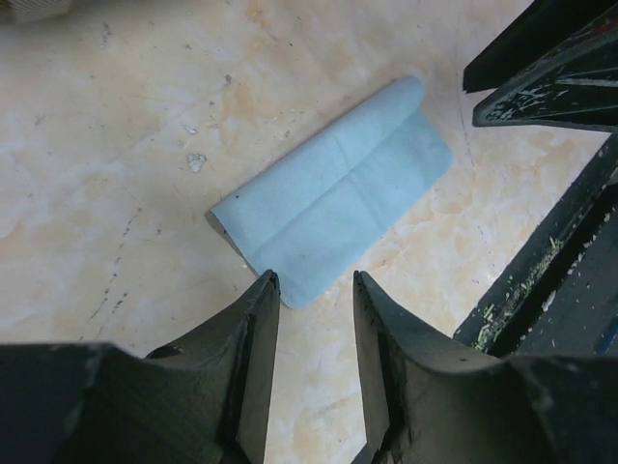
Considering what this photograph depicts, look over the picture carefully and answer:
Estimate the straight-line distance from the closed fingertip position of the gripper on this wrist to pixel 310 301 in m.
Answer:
0.042

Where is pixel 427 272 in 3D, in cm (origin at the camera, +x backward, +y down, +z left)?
(-22.0, 2.3, -6.6)

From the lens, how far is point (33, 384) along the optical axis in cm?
3.2

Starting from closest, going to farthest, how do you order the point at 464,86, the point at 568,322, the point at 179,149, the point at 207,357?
1. the point at 207,357
2. the point at 179,149
3. the point at 464,86
4. the point at 568,322

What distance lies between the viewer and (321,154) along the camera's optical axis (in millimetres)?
195

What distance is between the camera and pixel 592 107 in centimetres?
16.3

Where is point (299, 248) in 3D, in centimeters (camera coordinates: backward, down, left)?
(-18.9, 0.8, 0.7)

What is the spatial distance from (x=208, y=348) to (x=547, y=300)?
25.9cm

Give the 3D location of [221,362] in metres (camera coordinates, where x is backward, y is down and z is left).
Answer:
(-0.066, 0.023, 0.016)

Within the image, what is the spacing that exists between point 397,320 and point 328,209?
0.356ft

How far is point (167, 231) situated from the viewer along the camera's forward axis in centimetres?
16.5

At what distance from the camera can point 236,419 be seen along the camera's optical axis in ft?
0.243

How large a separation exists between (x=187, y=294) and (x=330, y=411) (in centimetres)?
9.2

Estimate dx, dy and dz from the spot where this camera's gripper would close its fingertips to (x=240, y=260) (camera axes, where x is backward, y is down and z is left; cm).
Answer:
(-2.8, -0.6, 3.5)

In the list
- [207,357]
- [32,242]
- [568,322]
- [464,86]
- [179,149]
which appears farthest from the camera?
[568,322]

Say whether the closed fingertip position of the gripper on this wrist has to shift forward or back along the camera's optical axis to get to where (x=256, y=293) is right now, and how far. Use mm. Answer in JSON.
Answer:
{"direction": "back", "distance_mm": 31}

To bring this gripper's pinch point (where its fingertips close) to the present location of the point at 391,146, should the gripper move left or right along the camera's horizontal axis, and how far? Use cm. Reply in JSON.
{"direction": "right", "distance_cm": 4.3}

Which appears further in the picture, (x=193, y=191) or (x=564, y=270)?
(x=564, y=270)

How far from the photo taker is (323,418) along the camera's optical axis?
0.187 m

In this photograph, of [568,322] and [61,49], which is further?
[568,322]

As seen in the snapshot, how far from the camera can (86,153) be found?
15.5cm

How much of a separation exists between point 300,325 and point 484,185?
15.1 cm

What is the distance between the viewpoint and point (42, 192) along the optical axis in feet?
0.483

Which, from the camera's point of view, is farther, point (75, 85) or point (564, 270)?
point (564, 270)

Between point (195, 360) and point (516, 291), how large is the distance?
262 mm

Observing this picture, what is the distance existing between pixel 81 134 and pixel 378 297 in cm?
13.6

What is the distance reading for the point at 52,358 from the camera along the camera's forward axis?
0.034 metres
